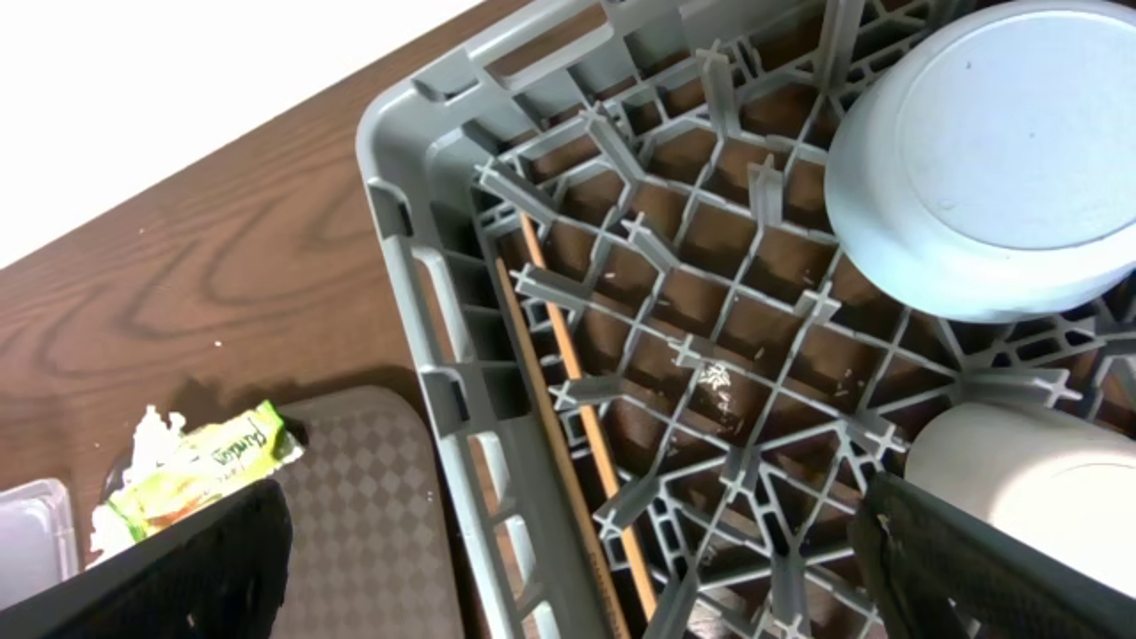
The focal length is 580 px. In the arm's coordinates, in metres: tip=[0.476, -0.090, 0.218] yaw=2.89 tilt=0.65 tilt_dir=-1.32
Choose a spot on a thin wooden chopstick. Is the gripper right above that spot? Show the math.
Thin wooden chopstick: at (641, 575)
Where the gripper would land: (706, 437)
Offset right in the image ≈ -0.033 m
Offset up in the image ≈ -0.070 m
Image right, in the arm's axes = (cos(yaw), sin(yaw)) = (cos(2.89), sin(2.89)) = (-0.969, 0.249)
Image up, in the arm's axes = (-sin(yaw), cos(yaw)) = (-0.249, -0.969)
Move = offset right × image right + offset up × image up = -0.033 × (-0.969, 0.249) + (-0.070) × (-0.249, -0.969) = (0.049, 0.060) m
New position = tip + move = (0.476, -0.090) + (0.049, 0.060) = (0.525, -0.030) m
Distance to move = √(0.049² + 0.060²) = 0.077 m
Lined up (within 0.02 m)? 0.077 ≥ 0.02, so no
